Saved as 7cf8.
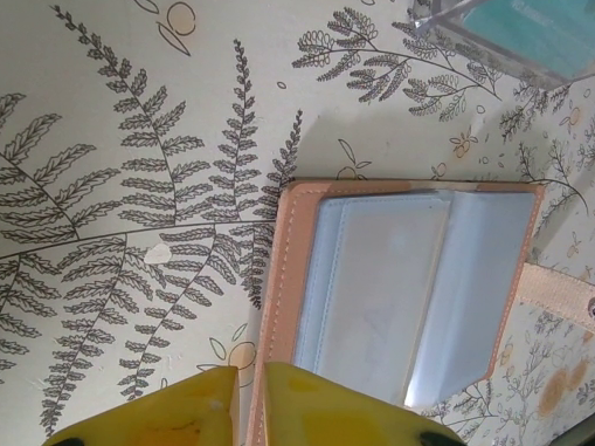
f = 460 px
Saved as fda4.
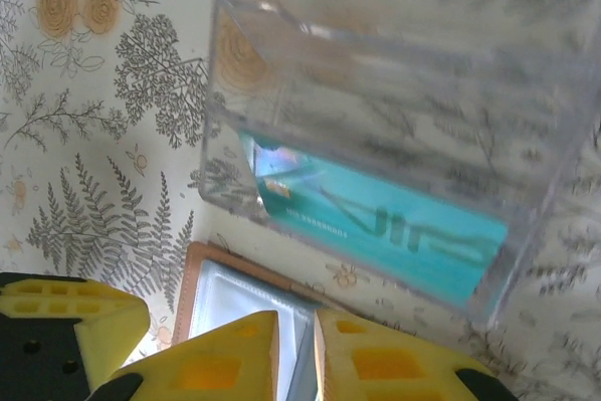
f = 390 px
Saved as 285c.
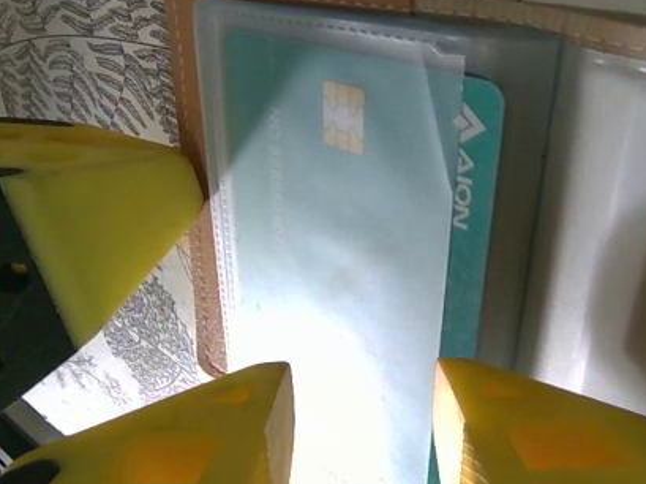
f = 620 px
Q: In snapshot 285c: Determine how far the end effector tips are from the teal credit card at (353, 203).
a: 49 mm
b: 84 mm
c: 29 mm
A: c
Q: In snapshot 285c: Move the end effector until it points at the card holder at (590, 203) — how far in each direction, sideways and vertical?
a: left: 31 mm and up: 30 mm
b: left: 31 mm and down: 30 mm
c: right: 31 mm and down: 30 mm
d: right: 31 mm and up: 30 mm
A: d
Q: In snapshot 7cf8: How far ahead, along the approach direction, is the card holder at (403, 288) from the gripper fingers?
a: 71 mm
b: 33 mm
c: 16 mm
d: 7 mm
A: a
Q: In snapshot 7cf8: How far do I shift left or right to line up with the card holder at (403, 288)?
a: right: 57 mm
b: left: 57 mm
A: a
